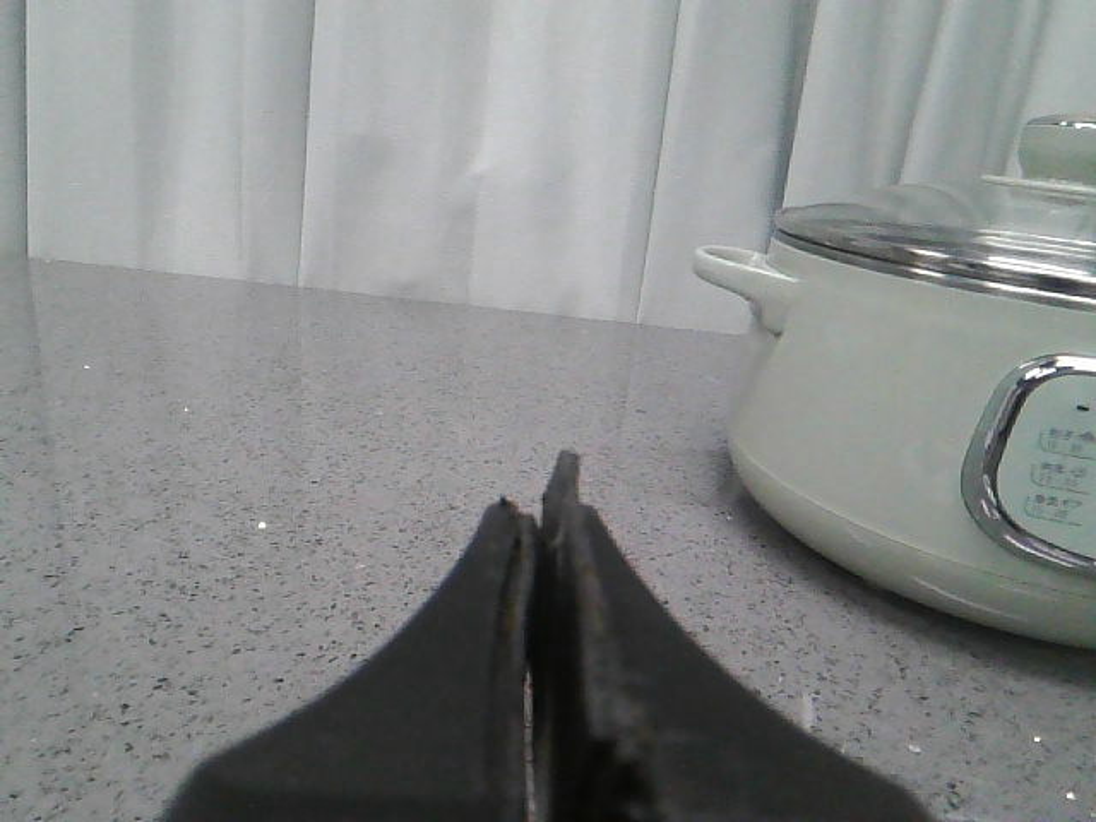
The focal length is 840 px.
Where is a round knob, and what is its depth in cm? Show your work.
Position in the image: (1055, 141)
Edge pixels: (1056, 115), (1056, 178)
Apparent span = 178 − 115 = 63 px
Actual span ≈ 2.6 cm
Depth = focal length × actual span / apparent span = 840 × 2.6 / 63 = 34.7 cm
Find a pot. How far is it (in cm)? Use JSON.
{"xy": [911, 428], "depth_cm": 30.6}
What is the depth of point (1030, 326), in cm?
28.0
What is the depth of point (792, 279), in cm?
35.3
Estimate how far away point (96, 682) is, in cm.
25.0
